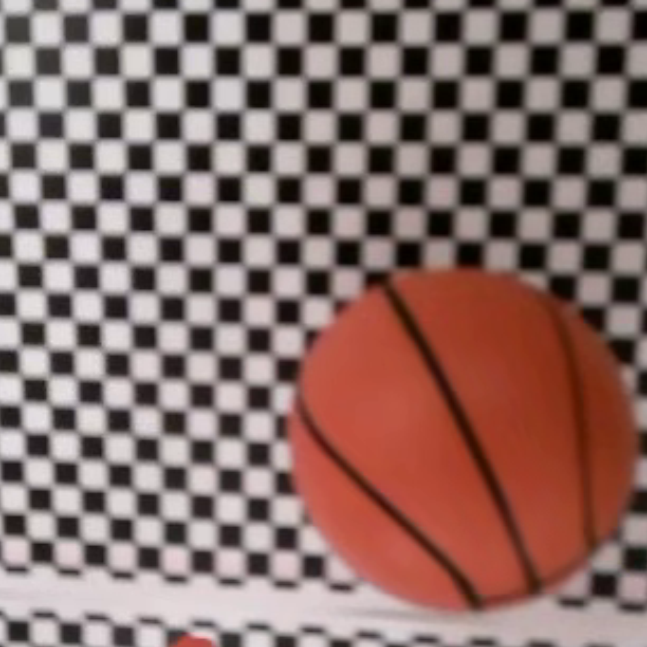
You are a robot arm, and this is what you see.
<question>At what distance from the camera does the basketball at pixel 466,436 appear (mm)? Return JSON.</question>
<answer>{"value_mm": 114}</answer>
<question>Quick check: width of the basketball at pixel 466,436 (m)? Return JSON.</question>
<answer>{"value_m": 0.056}</answer>
